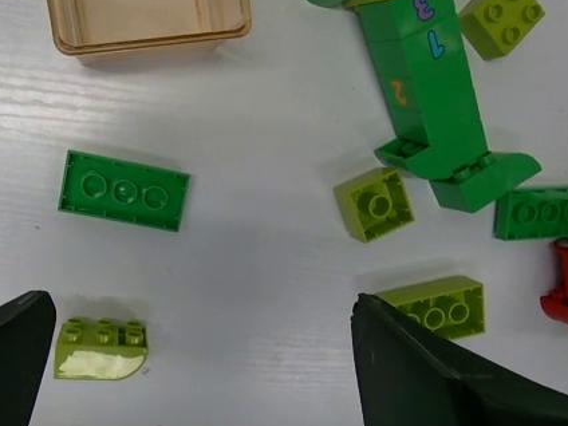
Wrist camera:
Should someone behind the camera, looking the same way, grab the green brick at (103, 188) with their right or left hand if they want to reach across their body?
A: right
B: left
A
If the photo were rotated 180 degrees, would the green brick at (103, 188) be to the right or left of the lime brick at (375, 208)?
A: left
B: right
B
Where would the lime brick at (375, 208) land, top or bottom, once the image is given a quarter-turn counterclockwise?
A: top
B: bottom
A
